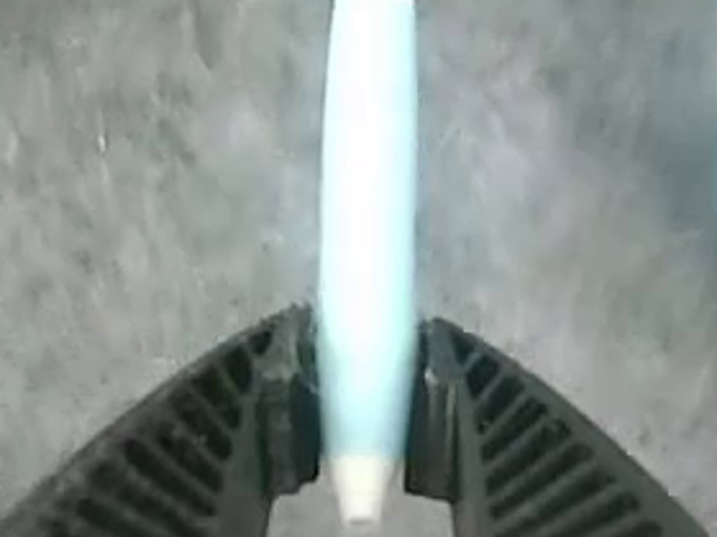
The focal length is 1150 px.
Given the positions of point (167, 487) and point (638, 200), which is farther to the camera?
point (638, 200)

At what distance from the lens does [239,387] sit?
12.2 cm

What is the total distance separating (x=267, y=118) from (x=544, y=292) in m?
0.070

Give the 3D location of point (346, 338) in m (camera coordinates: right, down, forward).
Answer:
(-0.001, 0.008, 0.133)

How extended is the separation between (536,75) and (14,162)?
0.358 ft

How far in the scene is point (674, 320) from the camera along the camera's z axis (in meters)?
0.252

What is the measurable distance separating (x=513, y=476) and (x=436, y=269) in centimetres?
14.0

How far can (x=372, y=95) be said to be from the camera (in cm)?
14.4

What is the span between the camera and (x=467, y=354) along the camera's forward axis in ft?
0.420

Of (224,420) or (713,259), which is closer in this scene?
(224,420)

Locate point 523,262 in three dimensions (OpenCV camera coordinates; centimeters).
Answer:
(3.6, -0.1, 24.8)

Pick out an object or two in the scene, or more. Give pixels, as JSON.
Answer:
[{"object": "light blue pen", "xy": [372, 67]}]

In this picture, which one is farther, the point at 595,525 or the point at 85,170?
the point at 85,170

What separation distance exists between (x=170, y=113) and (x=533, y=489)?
15.3cm

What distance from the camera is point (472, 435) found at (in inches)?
4.48

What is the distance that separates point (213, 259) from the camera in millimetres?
246

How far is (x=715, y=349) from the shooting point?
254 millimetres

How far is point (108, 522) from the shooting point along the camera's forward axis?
100 mm
